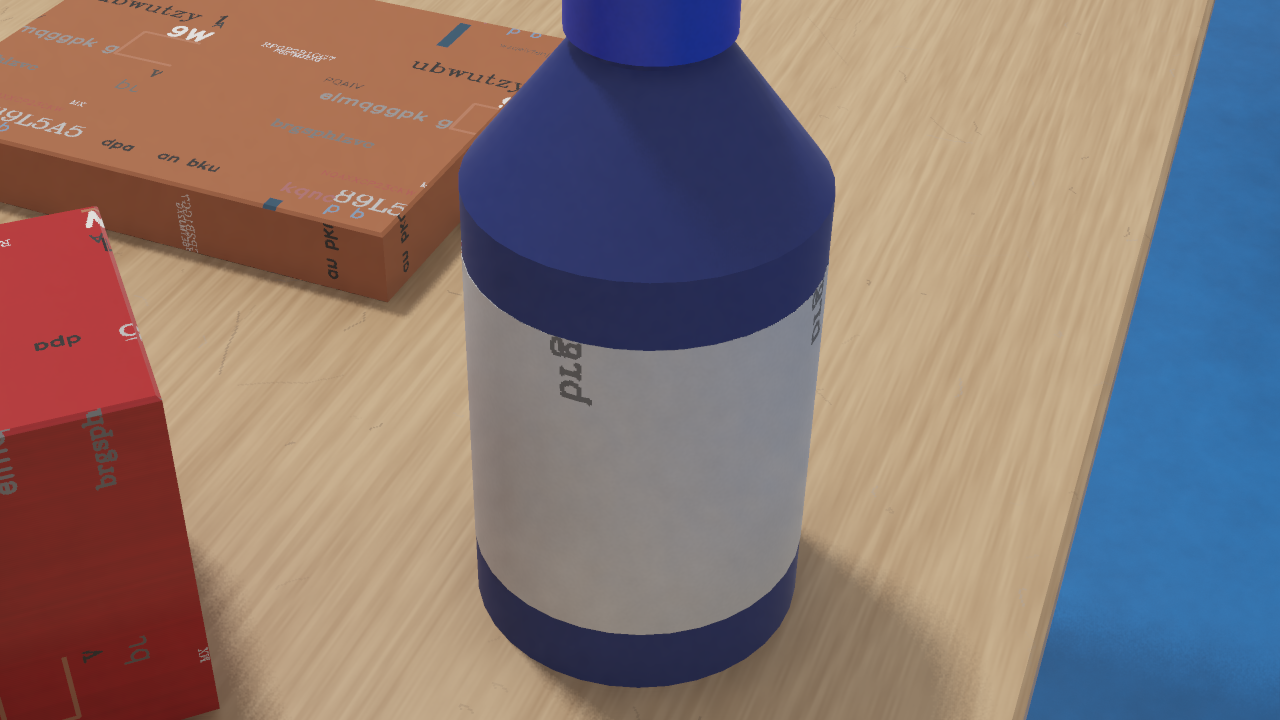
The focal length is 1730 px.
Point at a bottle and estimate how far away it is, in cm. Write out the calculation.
Position in the image: (642, 345)
Opposite edges: (466, 344), (820, 344)
Size in pixels = 820 - 466 = 354 px
Physical size ~ 6.5 cm
Distance = focal length * physical size / size in pixels = 1730 * 6.5 / 354 = 31.8 cm
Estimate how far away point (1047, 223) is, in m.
0.481
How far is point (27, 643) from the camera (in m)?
0.307
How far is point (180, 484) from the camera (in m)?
0.388
